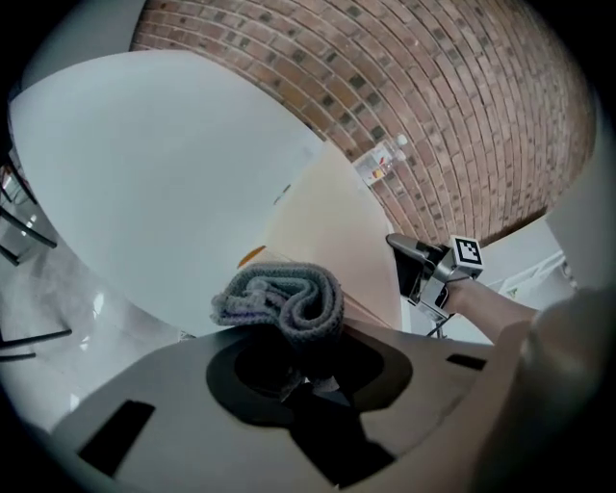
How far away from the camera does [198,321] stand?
8.8 centimetres

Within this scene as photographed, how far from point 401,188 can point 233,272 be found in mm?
712

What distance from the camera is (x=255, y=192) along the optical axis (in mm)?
176

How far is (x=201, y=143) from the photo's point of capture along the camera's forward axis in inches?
5.76

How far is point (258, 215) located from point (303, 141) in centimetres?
32.5

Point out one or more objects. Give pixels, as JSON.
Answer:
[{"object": "folded grey cloth", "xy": [284, 301]}, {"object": "box", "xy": [332, 232]}]

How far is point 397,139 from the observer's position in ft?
1.18

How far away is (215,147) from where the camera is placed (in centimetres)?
15.9

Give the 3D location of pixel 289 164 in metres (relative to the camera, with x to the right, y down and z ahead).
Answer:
(-0.034, -0.162, 0.259)

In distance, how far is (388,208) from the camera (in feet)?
2.14

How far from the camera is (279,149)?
259mm

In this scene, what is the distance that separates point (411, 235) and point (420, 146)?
0.51 meters

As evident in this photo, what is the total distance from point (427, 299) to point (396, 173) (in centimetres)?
53.6

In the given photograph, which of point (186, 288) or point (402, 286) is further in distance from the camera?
point (402, 286)

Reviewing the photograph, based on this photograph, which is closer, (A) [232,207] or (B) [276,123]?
(A) [232,207]

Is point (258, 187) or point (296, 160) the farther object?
point (296, 160)

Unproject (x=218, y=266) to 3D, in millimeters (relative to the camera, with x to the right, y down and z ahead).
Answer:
(-77, 17, 115)

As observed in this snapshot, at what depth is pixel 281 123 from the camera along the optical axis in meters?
0.32
